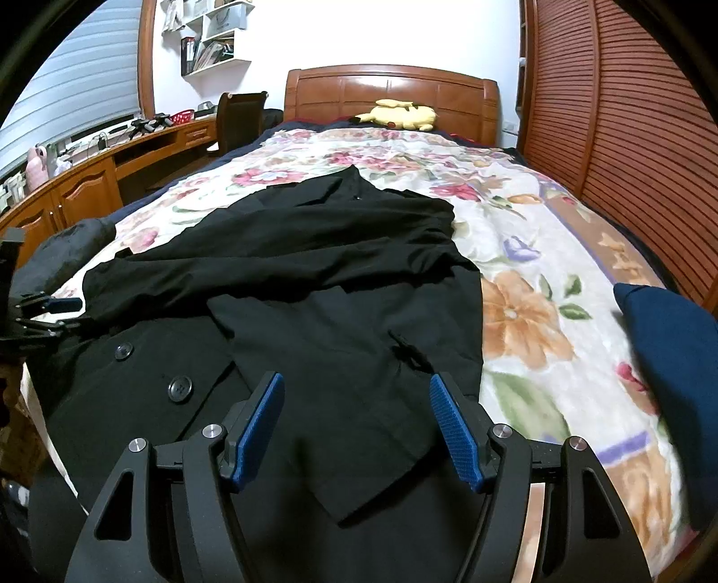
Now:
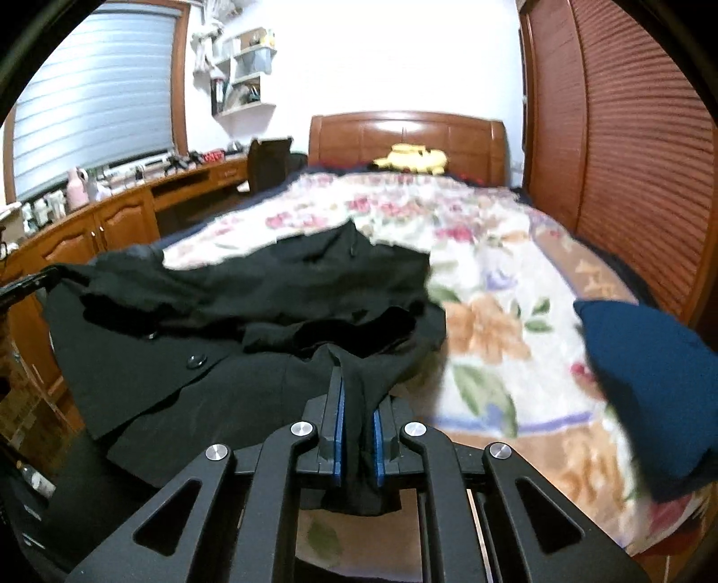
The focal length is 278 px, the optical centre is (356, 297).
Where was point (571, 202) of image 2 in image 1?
[575, 169]
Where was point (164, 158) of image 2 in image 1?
[129, 123]
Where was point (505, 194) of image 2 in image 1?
[499, 155]
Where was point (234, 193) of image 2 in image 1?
[203, 155]
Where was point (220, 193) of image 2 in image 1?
[189, 156]
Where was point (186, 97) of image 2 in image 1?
[153, 58]
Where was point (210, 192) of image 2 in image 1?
[177, 154]
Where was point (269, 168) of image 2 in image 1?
[241, 125]
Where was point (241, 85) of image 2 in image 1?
[213, 42]
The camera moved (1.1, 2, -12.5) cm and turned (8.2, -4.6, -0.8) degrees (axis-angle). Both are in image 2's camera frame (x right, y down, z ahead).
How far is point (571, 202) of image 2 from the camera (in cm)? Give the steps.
Match in image 1: (575, 169)
Lens distortion: too large to triangulate
Depth by eye ≈ 80.1 cm
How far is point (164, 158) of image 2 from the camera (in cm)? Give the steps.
Match in image 1: (129, 123)
Lens distortion: too large to triangulate
Depth by eye ≈ 147.9 cm
